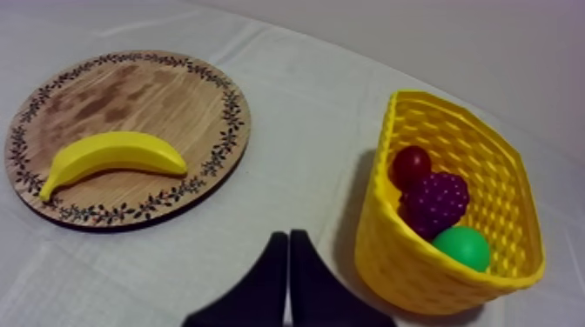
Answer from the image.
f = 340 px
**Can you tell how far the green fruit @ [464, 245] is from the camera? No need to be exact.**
272 mm.

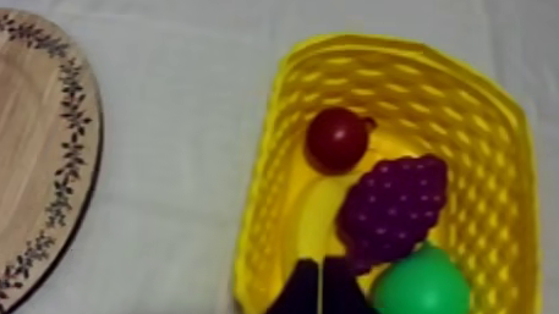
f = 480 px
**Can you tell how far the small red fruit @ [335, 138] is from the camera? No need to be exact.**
337 mm.

